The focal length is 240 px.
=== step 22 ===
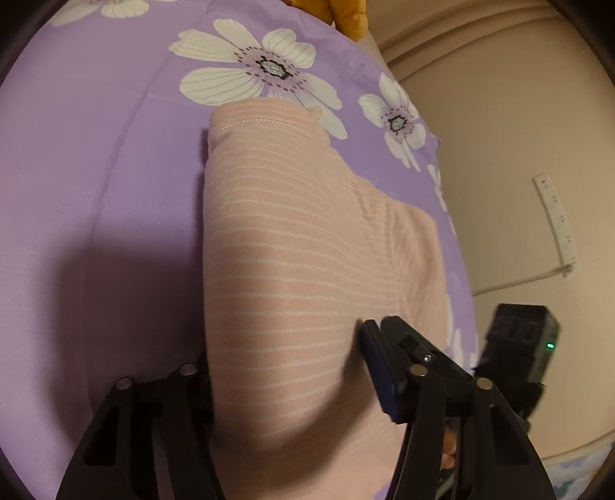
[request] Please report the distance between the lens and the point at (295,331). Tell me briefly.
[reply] 8.1 cm or so.
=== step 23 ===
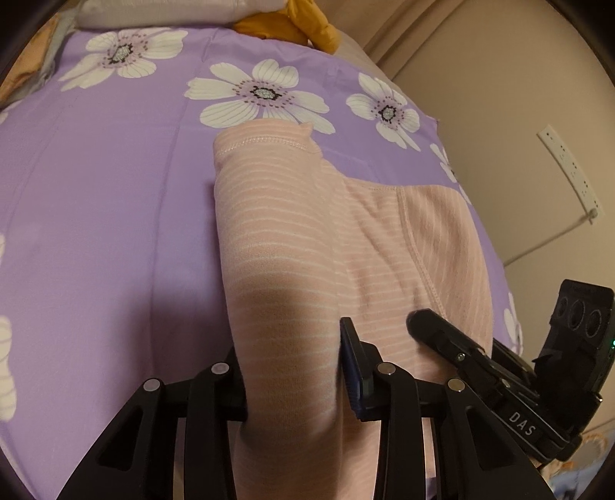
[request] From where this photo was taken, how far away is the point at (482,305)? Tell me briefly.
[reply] 11.8 cm or so.
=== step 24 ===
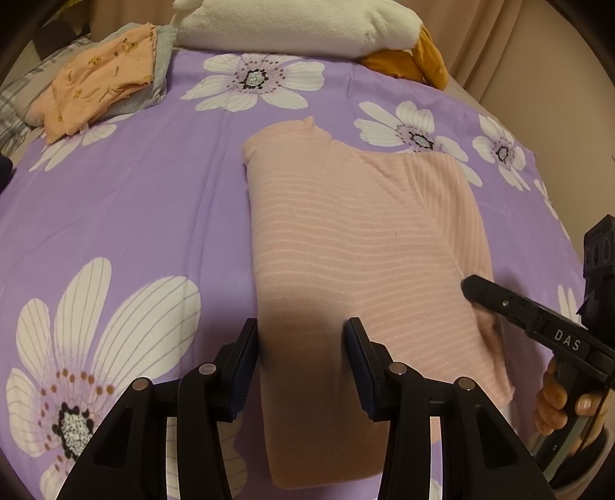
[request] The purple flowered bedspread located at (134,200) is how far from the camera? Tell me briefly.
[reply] I'd say 16.7 cm.
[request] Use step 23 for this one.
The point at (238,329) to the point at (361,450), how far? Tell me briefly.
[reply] Somewhere around 8.9 cm.
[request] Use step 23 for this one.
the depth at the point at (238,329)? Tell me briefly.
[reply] That's 8.3 cm.
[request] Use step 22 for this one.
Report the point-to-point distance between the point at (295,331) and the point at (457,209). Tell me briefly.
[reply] Close to 105.7 cm.
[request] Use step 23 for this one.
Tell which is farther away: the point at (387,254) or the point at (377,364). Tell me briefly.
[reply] Looks like the point at (387,254).
